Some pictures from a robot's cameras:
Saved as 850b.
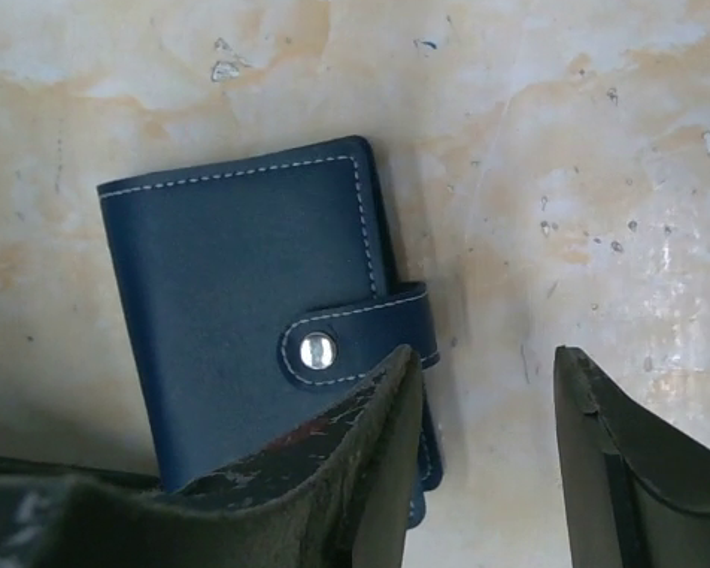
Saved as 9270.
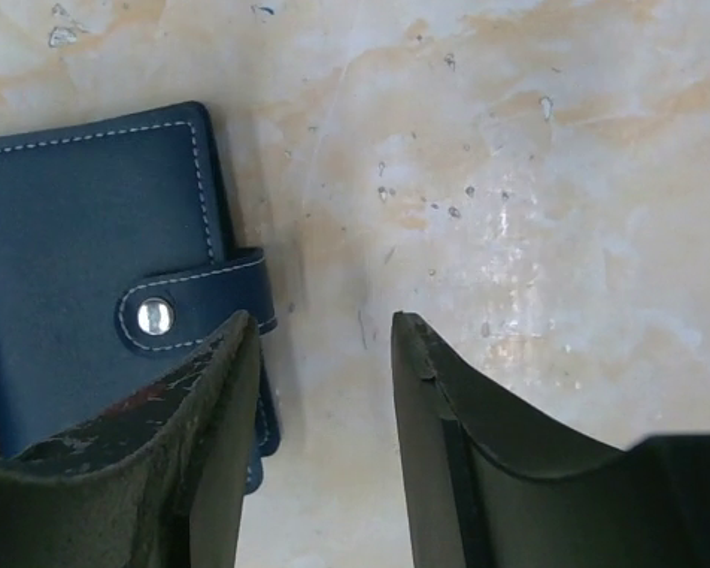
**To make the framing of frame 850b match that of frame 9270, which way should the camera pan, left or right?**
Right

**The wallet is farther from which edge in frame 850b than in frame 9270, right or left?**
Left

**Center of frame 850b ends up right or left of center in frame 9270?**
Left

